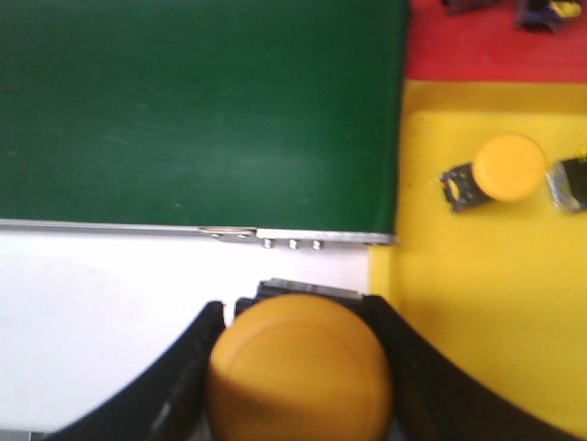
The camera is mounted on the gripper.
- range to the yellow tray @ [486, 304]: 30.6 cm
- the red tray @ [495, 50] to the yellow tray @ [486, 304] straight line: 18.0 cm
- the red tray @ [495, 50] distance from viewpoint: 32.8 cm
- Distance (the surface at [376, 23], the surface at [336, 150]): 7.9 cm
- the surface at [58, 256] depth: 33.1 cm
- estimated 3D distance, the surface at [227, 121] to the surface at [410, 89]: 12.7 cm
